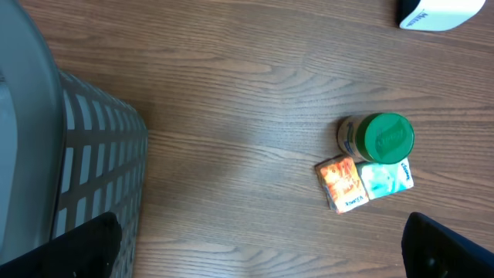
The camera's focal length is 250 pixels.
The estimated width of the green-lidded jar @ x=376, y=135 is 5.9 cm.
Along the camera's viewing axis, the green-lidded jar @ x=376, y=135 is 30.9 cm out.
